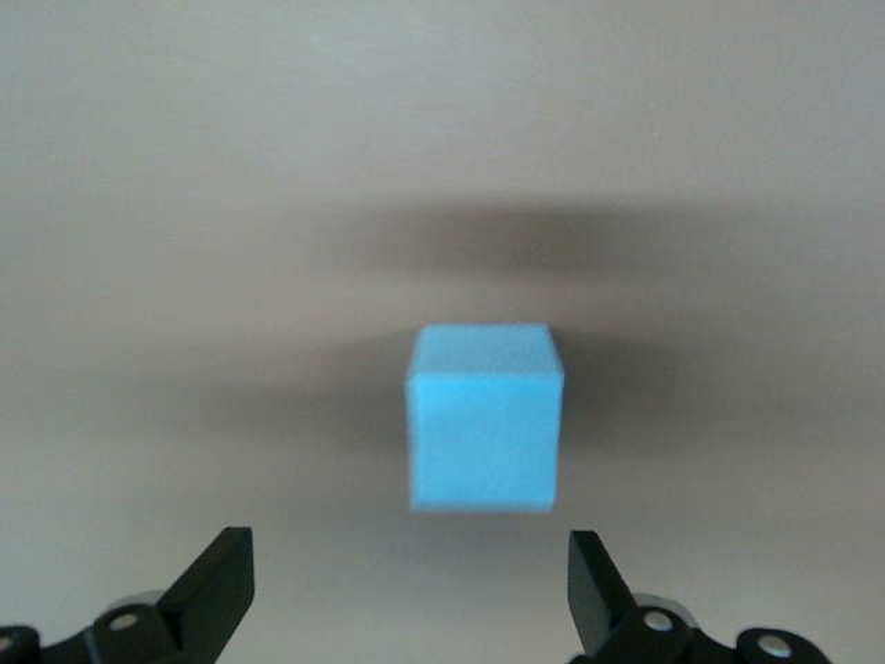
Q: fingertips—the blue block distance in centimeters? A rough figure will do. Answer in JSON.
A: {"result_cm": 6}
